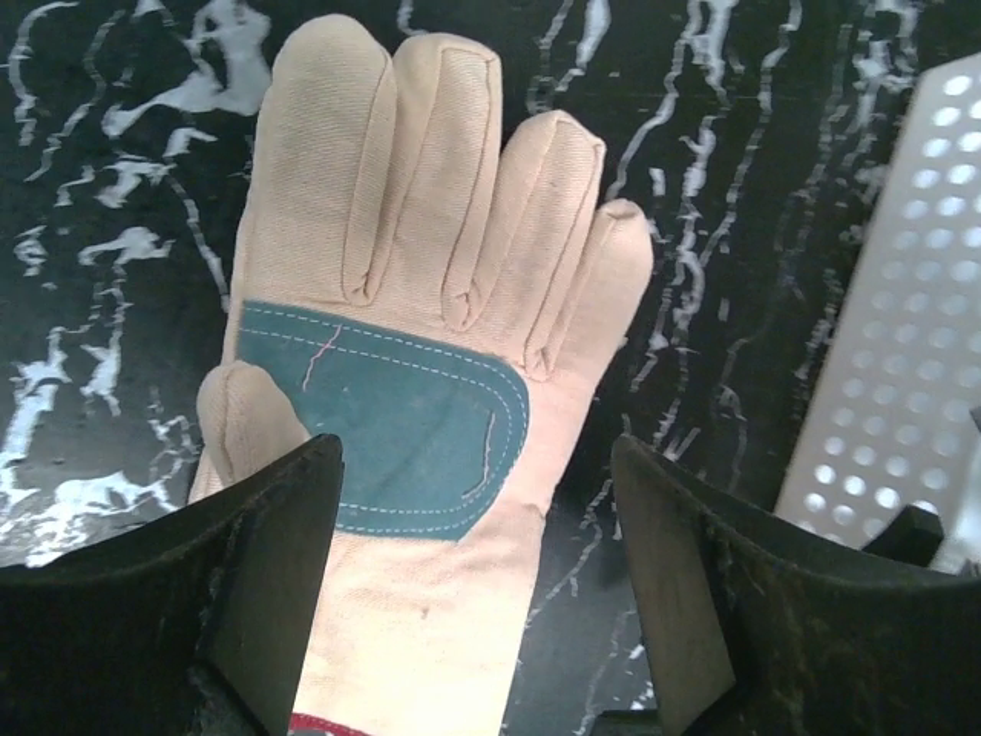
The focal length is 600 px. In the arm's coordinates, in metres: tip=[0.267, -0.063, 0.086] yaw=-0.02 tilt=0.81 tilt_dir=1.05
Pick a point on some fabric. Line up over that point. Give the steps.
Fabric: at (406, 236)
Where the gripper would land: (414, 410)
Gap right in the picture ≈ -0.001 m
Gap up in the picture ≈ 0.053 m
Picture right, in the arm's axes = (cos(yaw), sin(yaw)) = (cos(-0.02), sin(-0.02)) = (1.000, -0.020)
Picture up, in the arm's axes = (-sin(yaw), cos(yaw)) = (0.020, 1.000)
Move = gap right × picture right + gap up × picture up = -0.001 × (1.000, -0.020) + 0.053 × (0.020, 1.000) = (0.000, 0.053) m
New position = tip + move = (0.267, -0.063) + (0.000, 0.053) = (0.267, -0.010) m
Distance to move = √(0.000² + 0.053²) = 0.053 m
Lined up already (within 0.02 m)? 0.053 ≥ 0.02, so no
